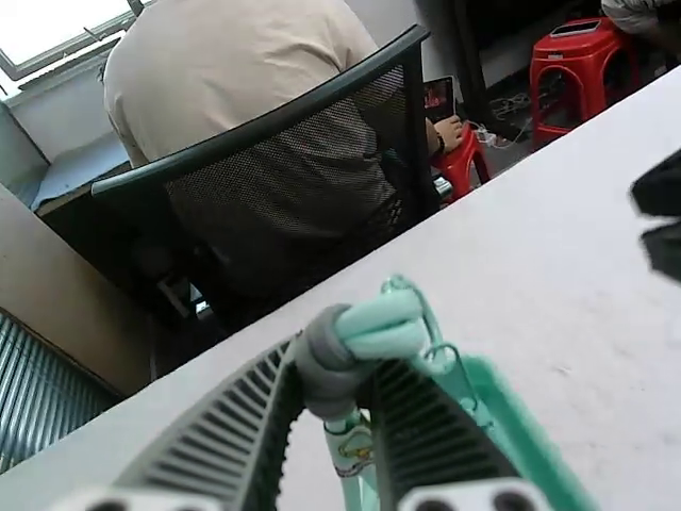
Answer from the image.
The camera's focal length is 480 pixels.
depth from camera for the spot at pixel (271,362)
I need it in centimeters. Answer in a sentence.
The spot at pixel (271,362) appears at a camera distance of 11.3 cm.
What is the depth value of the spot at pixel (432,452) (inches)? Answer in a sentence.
Relative to the camera, the spot at pixel (432,452) sits at a depth of 3.6 in.
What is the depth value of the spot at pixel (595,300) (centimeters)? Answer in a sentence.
In camera coordinates, the spot at pixel (595,300) has a depth of 39.9 cm.
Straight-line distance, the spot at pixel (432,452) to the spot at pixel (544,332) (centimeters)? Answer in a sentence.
In the real scene, the spot at pixel (432,452) and the spot at pixel (544,332) are separated by 34.2 cm, point to point.
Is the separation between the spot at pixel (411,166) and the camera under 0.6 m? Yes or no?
no
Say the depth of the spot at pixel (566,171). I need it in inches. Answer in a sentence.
The depth of the spot at pixel (566,171) is 21.1 in.
